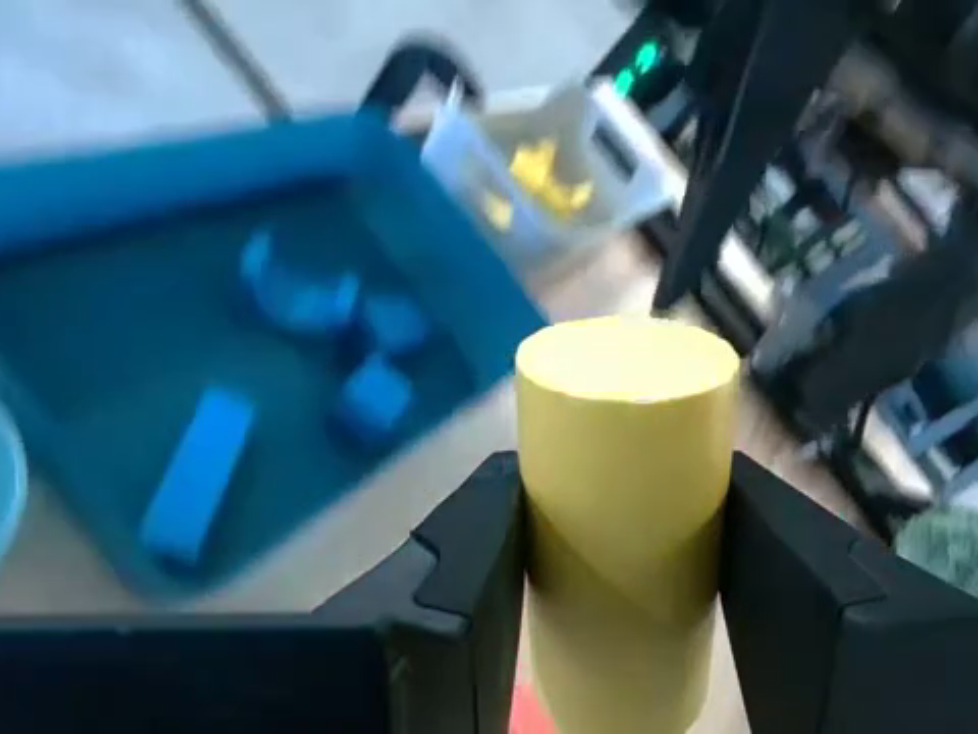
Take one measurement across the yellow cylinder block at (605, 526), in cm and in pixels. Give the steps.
Actual span: about 2.6 cm
Opposite edges: (530, 526), (720, 526)
Apparent span = 720 - 530 = 190 px
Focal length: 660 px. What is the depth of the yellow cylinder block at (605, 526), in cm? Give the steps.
Depth = focal length * actual span / apparent span = 660 * 2.6 / 190 = 9.0 cm
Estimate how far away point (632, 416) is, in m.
0.079
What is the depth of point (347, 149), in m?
0.418
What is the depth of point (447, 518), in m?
0.080
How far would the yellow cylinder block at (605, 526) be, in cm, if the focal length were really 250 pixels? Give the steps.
Depth = focal length * actual span / apparent span = 250 * 2.6 / 190 = 3.4 cm
